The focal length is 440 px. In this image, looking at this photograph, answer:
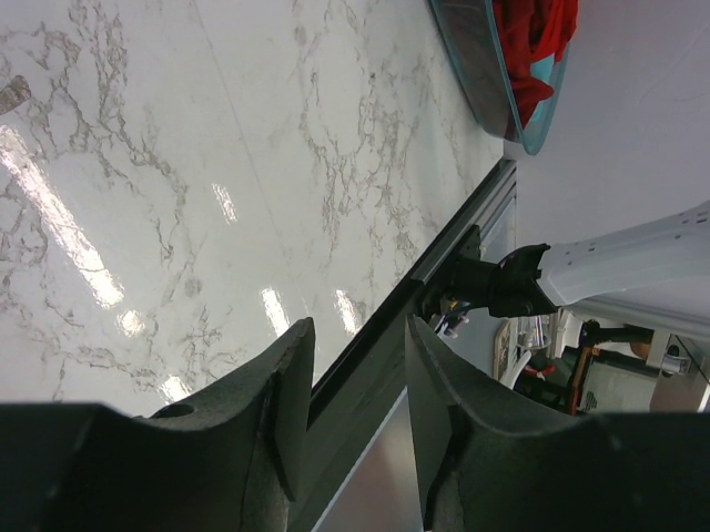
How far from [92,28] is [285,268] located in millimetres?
196

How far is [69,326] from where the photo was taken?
0.22m

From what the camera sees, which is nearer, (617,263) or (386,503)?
(617,263)

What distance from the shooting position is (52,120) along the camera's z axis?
0.650ft

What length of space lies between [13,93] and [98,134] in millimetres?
36

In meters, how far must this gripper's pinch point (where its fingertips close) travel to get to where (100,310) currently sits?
0.16

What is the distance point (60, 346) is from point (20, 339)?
1.8 centimetres

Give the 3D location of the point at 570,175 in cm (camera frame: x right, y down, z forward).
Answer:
(37.2, -16.5, 76.7)

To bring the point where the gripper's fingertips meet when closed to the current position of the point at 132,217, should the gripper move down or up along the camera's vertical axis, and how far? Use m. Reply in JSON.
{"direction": "up", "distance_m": 0.046}

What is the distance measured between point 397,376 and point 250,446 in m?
0.51

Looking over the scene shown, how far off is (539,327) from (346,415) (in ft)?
2.33

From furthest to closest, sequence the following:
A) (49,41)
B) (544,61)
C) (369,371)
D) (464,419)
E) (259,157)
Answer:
(544,61) → (369,371) → (259,157) → (49,41) → (464,419)

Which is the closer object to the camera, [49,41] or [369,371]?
[49,41]

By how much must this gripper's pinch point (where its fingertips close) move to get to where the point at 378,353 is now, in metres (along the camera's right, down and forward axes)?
(0.022, 0.079, 0.354)

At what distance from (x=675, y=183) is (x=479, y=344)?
419mm

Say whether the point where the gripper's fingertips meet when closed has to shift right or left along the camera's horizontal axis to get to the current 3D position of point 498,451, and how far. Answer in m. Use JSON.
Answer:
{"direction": "right", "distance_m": 0.016}

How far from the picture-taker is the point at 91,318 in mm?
230

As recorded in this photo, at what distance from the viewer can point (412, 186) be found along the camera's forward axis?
49.5 centimetres

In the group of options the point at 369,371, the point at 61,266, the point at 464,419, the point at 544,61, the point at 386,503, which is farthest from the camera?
the point at 386,503

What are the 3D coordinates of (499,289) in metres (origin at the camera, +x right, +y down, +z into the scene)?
(0.181, 0.028, 0.568)

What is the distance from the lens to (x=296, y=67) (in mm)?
315

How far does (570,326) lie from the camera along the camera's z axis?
146.0 centimetres

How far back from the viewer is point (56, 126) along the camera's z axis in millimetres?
199

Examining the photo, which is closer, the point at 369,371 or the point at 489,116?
the point at 369,371

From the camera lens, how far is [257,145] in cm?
30.0

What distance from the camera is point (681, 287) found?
30.77 inches

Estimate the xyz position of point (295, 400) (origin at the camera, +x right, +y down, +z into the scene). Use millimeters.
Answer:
(-16, 32, 105)
